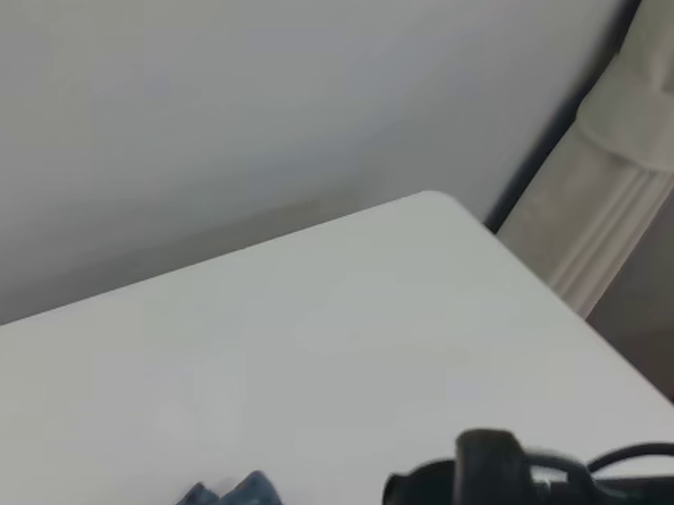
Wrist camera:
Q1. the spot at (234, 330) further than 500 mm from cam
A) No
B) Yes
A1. B

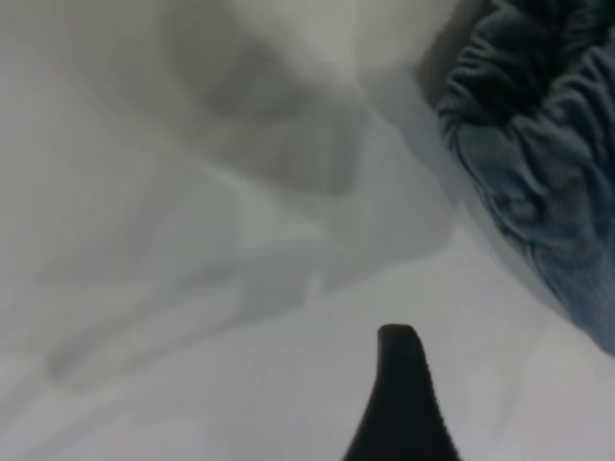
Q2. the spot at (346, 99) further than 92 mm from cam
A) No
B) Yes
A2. B

